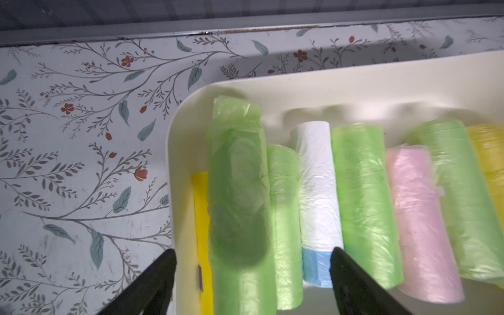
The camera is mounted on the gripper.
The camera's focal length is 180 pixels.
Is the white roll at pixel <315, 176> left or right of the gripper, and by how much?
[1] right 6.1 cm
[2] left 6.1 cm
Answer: [1] right 6.1 cm
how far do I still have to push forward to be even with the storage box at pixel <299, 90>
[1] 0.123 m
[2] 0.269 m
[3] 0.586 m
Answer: [1] 0.123 m
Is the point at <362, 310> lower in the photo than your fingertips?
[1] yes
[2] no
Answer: [1] yes
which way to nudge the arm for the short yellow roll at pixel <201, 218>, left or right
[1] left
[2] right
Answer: [1] left
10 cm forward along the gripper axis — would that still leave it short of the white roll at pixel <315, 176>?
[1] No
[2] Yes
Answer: [1] No
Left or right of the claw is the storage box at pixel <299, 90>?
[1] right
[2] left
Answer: [1] right
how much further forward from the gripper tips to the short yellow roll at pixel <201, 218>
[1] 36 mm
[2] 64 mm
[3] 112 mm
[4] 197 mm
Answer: [2] 64 mm
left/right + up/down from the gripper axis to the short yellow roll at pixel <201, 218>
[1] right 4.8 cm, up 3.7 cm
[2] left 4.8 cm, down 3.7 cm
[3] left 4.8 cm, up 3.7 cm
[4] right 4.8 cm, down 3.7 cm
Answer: [2] left 4.8 cm, down 3.7 cm
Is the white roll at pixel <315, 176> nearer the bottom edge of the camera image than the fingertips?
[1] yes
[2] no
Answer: [2] no
